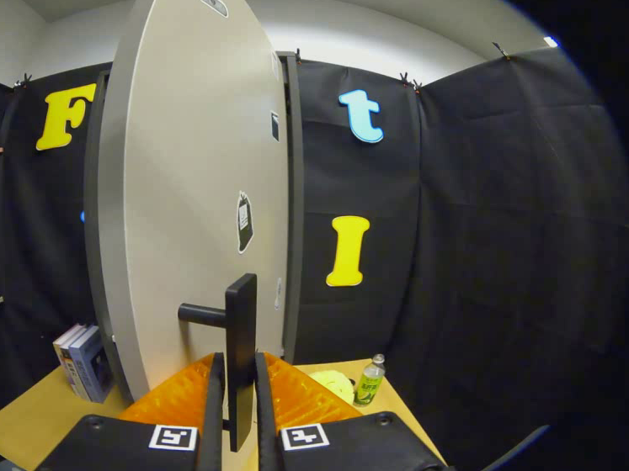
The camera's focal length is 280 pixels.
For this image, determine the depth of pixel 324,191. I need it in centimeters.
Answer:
~114.2 cm
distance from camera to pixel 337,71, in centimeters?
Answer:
~111.3 cm
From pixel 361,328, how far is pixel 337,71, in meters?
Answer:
~1.416 m
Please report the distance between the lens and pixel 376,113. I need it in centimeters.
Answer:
~119.9 cm
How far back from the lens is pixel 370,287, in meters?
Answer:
~1.270 m
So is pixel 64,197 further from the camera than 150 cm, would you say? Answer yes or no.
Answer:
no
